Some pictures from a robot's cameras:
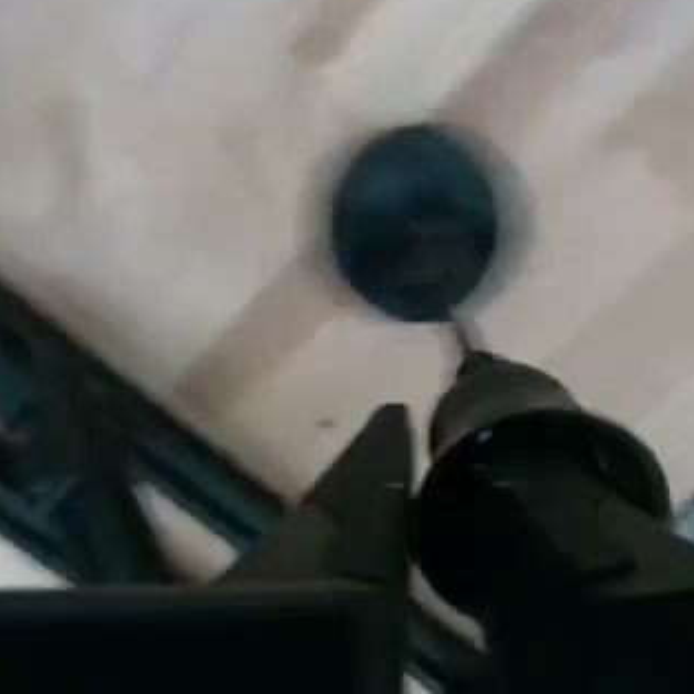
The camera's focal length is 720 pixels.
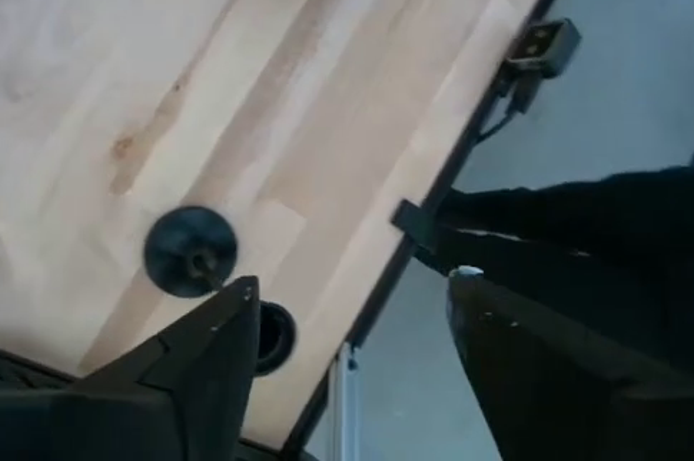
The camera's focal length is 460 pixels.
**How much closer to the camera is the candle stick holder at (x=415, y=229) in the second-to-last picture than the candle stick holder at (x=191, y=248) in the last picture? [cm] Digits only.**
9.3

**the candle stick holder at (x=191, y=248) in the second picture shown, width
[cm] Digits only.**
6.7

